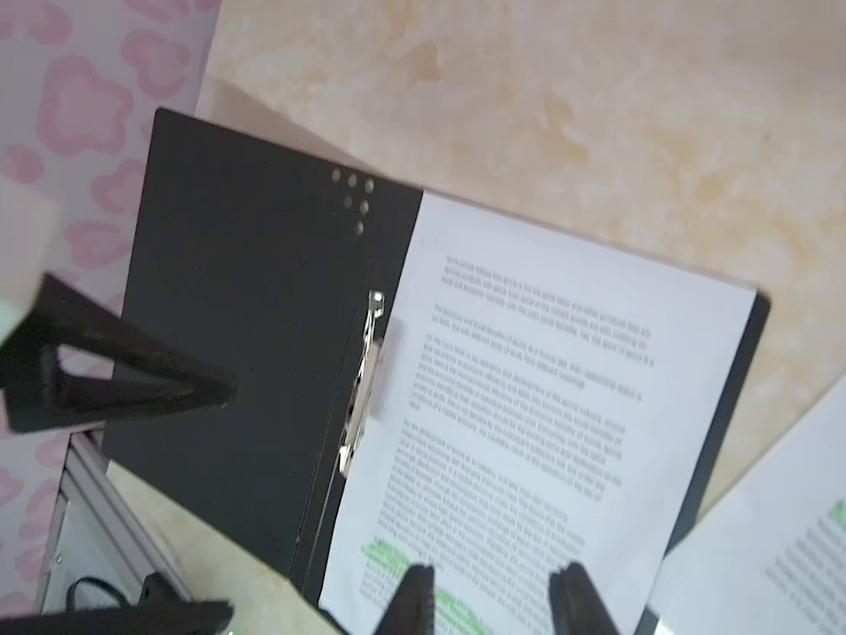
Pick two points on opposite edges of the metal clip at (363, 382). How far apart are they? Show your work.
Real size ≈ 13.1 cm
Endpoints: (345, 476), (381, 293)
Apparent size = √((381 − 345)² + (476 − 293)²) = 187 px
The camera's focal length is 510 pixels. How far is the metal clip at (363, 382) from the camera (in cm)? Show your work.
Distance = focal length × real size ÷ apparent size = 510 × 13.1 ÷ 187 = 35.7 cm
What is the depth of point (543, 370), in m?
0.296
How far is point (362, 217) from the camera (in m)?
0.371
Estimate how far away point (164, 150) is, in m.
0.425
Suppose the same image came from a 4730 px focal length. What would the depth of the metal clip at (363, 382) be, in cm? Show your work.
Distance = focal length × real size ÷ apparent size = 4730 × 13.1 ÷ 187 = 331.4 cm
